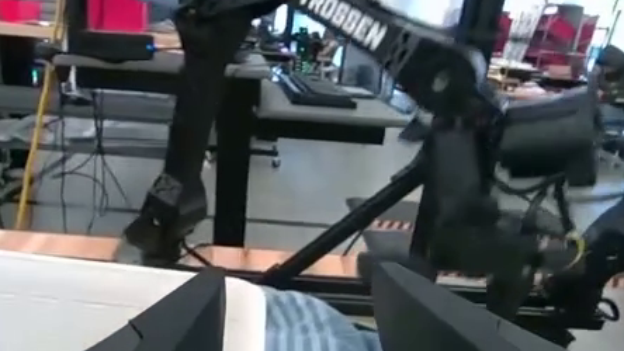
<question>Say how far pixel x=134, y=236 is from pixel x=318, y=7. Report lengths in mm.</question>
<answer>363 millimetres</answer>
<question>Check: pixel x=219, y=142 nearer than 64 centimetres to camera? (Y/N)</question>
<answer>N</answer>
